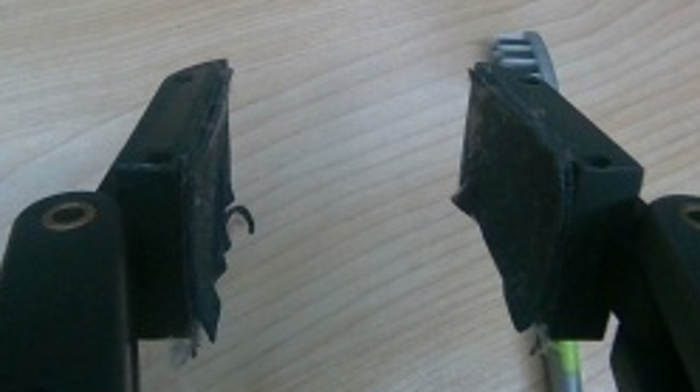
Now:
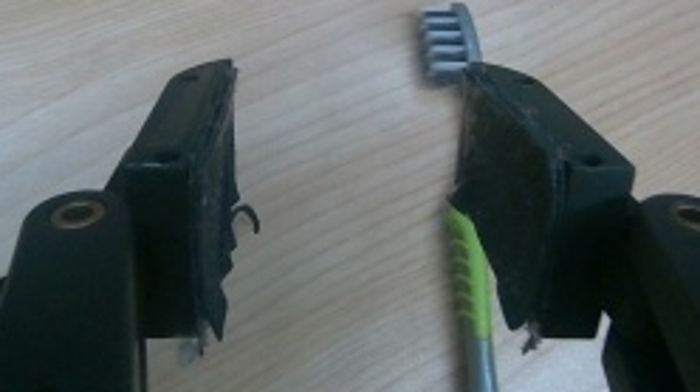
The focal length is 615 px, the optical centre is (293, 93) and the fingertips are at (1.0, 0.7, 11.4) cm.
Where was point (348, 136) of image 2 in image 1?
[423, 160]
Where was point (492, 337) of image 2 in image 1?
[577, 370]
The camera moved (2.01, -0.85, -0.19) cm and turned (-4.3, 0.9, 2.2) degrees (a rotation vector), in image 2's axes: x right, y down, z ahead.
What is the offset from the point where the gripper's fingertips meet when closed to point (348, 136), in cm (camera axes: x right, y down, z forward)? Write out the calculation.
Match in image 1: (423, 160)
Lens distortion: small
With the camera's turn undone = (423, 160) rotated by (4.3, -0.9, -2.2) degrees = (414, 109)
Parallax in x = 414 - 348 = 66 px
Pixels from centre = 414 - 293 = 121 px
Depth = (focal length · move right - pixels from centre · move ahead) / parallax = (615 · 2.01 - 121 · (-0.19)) / 66 = (1236.15 - (-22.99)) / 66 = 1259.14 / 66 = 19.1 cm
Right of the camera = (x - centre x) · depth / focal length = (348 - 293) · 19.1 / 615 = 1.7 cm
Down from the camera = (y - centre y) · depth / focal length = (136 - 93) · 19.1 / 615 = 1.3 cm
Offset = (right, down, depth) - fingertips = (1.7, 1.3, 19.1) - (1.0, 0.7, 11.4) = (0.7, 0.6, 7.7) cm
Would closing now pinch that exact spot? no
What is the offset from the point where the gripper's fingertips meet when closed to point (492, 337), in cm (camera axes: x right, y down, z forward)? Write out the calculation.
Match in image 1: (577, 370)
Lens distortion: small
With the camera's turn undone = (577, 370) rotated by (4.3, -0.9, -2.2) degrees = (566, 304)
Parallax in x = 566 - 492 = 74 px
Pixels from centre = 566 - 293 = 273 px
Depth = (focal length · move right - pixels from centre · move ahead) / parallax = (615 · 2.01 - 273 · (-0.19)) / 74 = (1236.15 - (-51.87)) / 74 = 1288.02 / 74 = 17.4 cm
Right of the camera = (x - centre x) · depth / focal length = (492 - 293) · 17.4 / 615 = 5.6 cm
Down from the camera = (y - centre y) · depth / focal length = (337 - 93) · 17.4 / 615 = 6.9 cm
Offset = (right, down, depth) - fingertips = (5.6, 6.9, 17.4) - (1.0, 0.7, 11.4) = (4.6, 6.2, 6.0) cm
Would closing now pinch that exact spot? no
